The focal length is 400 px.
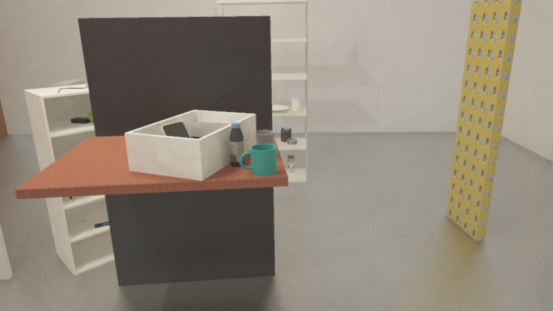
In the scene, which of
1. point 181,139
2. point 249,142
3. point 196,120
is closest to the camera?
point 181,139

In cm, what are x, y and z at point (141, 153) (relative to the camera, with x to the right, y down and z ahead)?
(-40.4, -0.6, 120.5)

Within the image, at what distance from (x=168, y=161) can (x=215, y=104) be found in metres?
0.646

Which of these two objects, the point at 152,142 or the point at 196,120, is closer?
the point at 152,142

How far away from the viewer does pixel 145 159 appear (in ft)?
3.957

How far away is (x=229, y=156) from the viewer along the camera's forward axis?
1.296m

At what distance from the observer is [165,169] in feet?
3.904

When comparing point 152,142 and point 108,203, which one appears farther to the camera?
point 108,203

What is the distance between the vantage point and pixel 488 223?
8.432ft

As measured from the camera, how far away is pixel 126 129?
5.806 ft

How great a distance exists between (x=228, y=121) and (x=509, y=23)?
151.9 centimetres

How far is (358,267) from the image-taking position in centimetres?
212.0

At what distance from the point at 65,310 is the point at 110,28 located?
49.91 inches

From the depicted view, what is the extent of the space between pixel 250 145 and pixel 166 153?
349mm

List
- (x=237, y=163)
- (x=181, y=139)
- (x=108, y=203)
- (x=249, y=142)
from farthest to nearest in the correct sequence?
1. (x=108, y=203)
2. (x=249, y=142)
3. (x=237, y=163)
4. (x=181, y=139)

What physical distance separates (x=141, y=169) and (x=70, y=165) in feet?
0.890

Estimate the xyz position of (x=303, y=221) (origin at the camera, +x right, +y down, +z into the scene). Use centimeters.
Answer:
(18.0, 43.1, 264.1)

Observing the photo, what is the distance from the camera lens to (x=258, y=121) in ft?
5.950

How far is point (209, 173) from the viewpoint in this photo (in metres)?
1.186

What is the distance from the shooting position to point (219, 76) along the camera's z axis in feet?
5.708

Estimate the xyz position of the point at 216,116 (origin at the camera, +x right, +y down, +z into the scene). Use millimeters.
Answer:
(-225, -144, 1505)

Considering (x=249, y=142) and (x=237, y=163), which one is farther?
(x=249, y=142)

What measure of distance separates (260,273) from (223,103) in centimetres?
88.4
